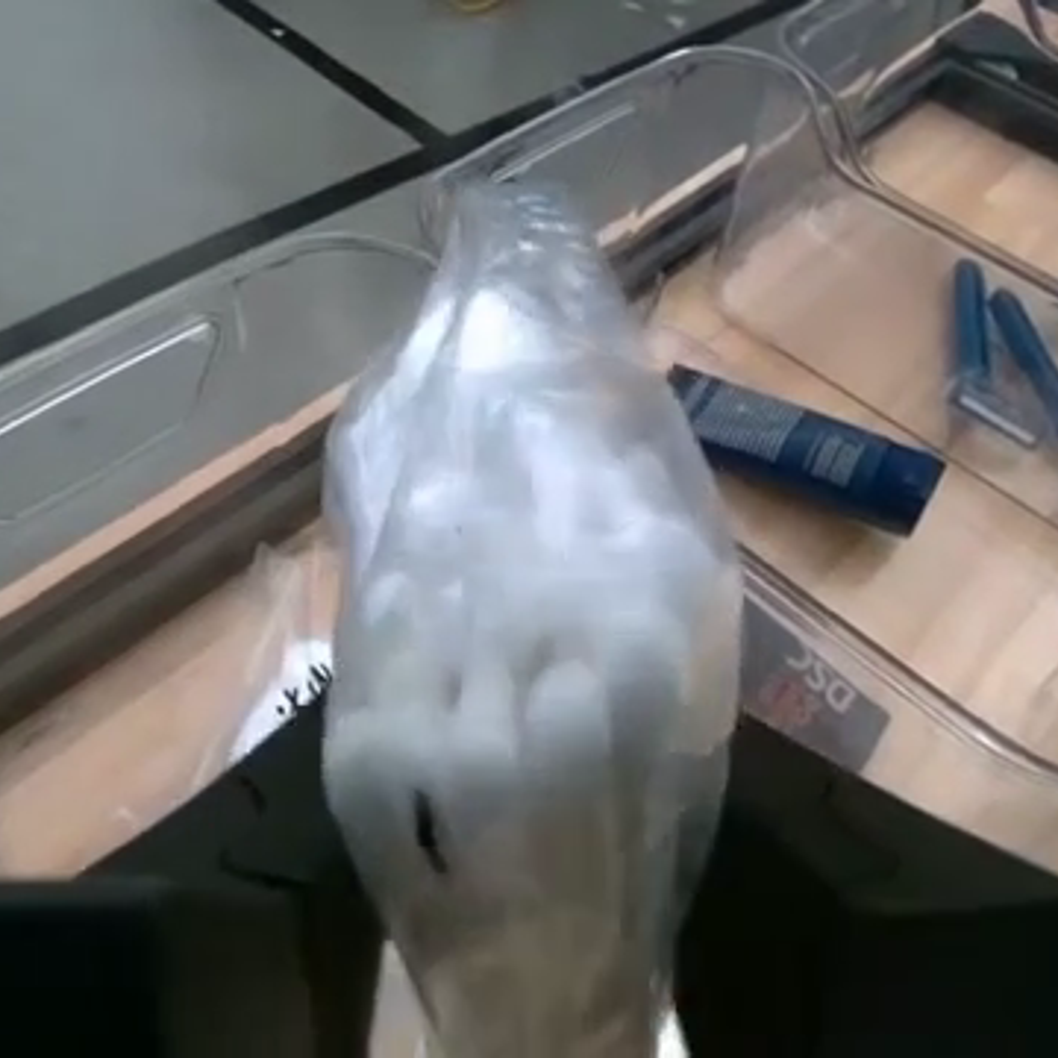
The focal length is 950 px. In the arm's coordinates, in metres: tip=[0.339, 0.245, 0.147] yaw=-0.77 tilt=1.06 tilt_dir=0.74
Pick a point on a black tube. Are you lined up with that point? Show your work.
Black tube: pixel (803, 445)
Where the gripper would land if it went straight down: (509, 703)
Offset right in the picture ≈ 0.132 m
Offset up in the picture ≈ 0.178 m
Picture right, in the arm's axes = (cos(yaw), sin(yaw)) = (cos(-0.77), sin(-0.77)) = (0.718, -0.696)
Picture up, in the arm's axes = (-sin(yaw), cos(yaw)) = (0.696, 0.718)
Move = offset right · picture right + offset up · picture up = 0.132 · (0.718, -0.696) + 0.178 · (0.696, 0.718) = (0.219, 0.036) m
Target = tip + move = (0.339, 0.245) + (0.219, 0.036) = (0.558, 0.281) m
Length of the move = √(0.219² + 0.036²) = 0.222 m
Lined up (within 0.02 m)? 0.222 ≥ 0.02, so no
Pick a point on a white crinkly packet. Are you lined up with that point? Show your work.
White crinkly packet: pixel (524, 589)
Where the gripper would land if it went straight down: (509, 703)
Offset right in the picture ≈ -0.007 m
Offset up in the picture ≈ -0.015 m, after correcting for the viewing angle (in raw pixels, the point is above the landing spot)
Picture right, in the arm's axes = (cos(yaw), sin(yaw)) = (cos(-0.77), sin(-0.77)) = (0.718, -0.696)
Picture up, in the arm's axes = (-sin(yaw), cos(yaw)) = (0.696, 0.718)
Move = offset right · picture right + offset up · picture up = -0.007 · (0.718, -0.696) + (-0.015) · (0.696, 0.718) = (-0.015, -0.006) m
Target = tip + move = (0.339, 0.245) + (-0.015, -0.006) = (0.324, 0.239) m
Length of the move = √((-0.015)² + (-0.006)²) = 0.016 m
Lined up (within 0.02 m)? 0.016 < 0.02, so yes
